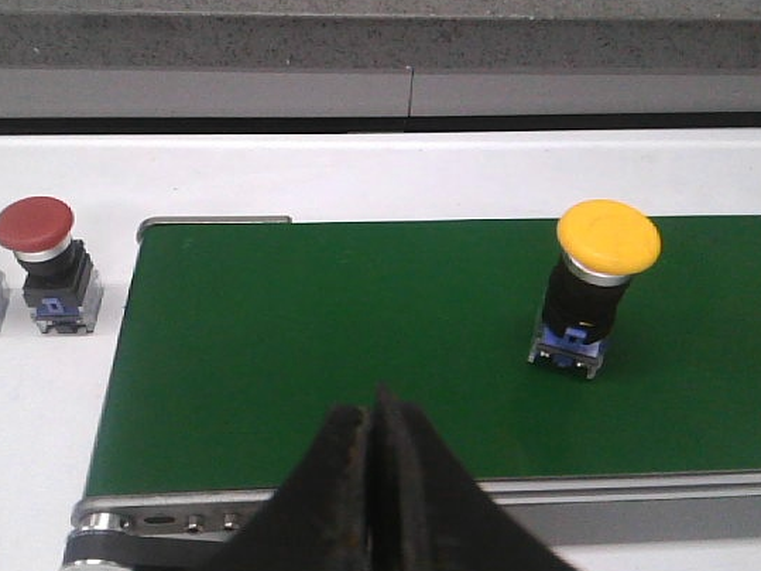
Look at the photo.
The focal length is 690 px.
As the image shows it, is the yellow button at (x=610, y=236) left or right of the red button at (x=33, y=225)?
right
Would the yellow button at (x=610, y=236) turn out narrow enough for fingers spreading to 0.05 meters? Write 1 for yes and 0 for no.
1
